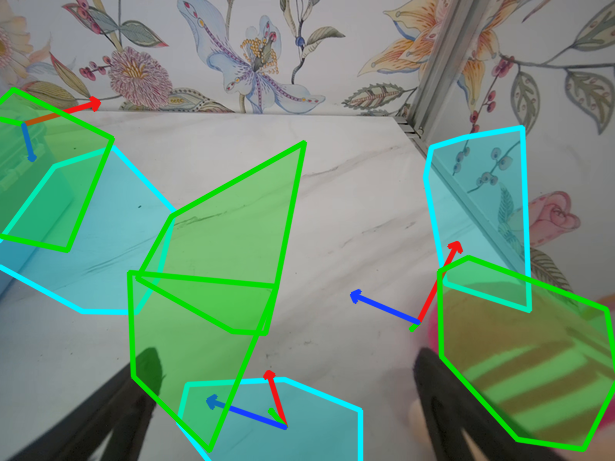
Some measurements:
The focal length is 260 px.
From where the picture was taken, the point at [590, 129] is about twenty-six centimetres away.
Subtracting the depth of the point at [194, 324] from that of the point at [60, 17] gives twelve centimetres.
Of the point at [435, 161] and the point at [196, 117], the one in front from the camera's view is the point at [196, 117].
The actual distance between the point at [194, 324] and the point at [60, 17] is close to forty-three centimetres.
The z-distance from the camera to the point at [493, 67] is thirty-five centimetres.
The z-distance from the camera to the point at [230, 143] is thirty-three centimetres.
